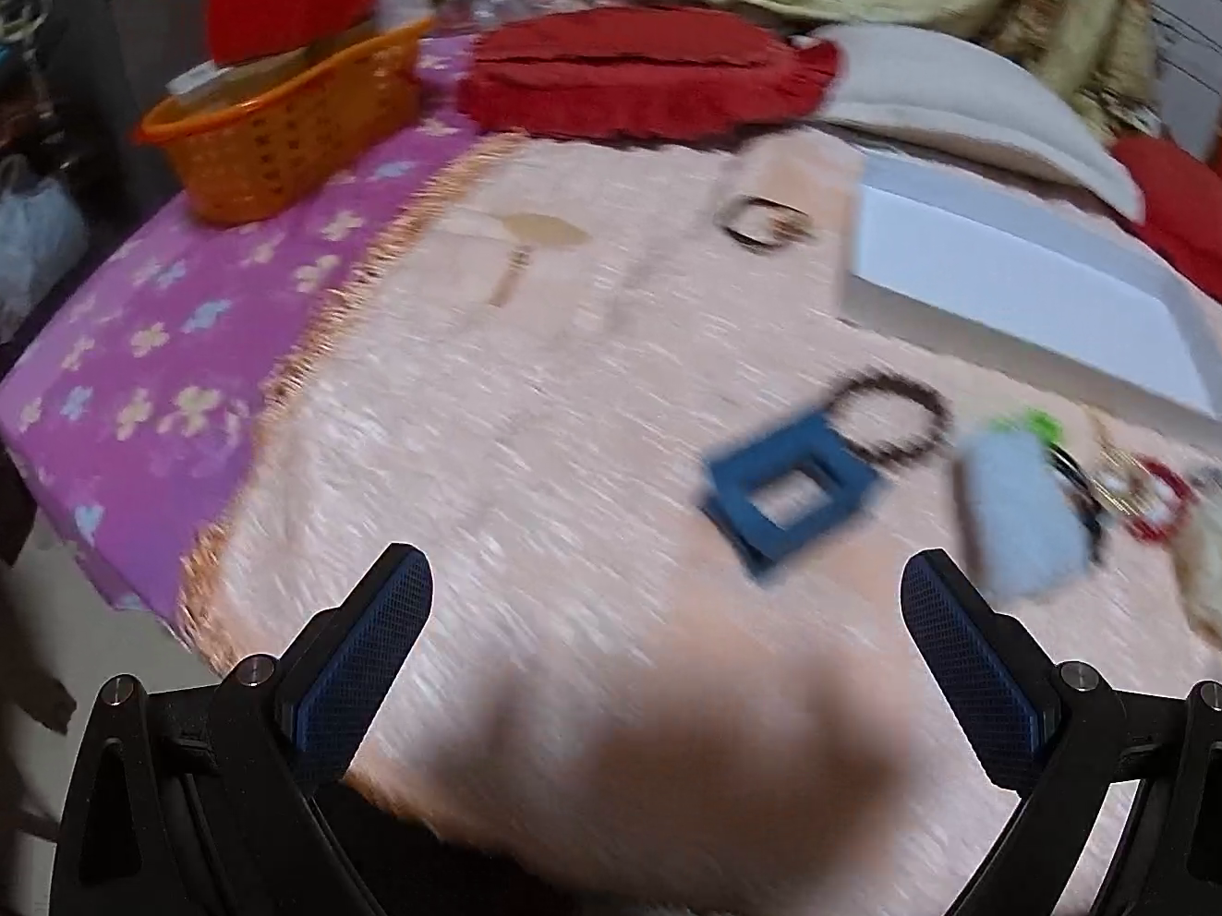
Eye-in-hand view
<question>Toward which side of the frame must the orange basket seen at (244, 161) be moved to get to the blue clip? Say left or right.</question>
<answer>right</answer>
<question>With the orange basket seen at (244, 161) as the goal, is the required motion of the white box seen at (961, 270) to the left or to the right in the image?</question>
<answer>left</answer>
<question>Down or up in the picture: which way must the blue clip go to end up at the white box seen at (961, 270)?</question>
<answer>up</answer>
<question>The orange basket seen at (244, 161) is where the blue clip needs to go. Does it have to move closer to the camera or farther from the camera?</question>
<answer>farther</answer>
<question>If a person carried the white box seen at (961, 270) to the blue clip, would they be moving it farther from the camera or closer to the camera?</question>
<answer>closer</answer>
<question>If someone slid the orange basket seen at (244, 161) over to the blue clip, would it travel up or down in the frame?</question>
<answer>down</answer>
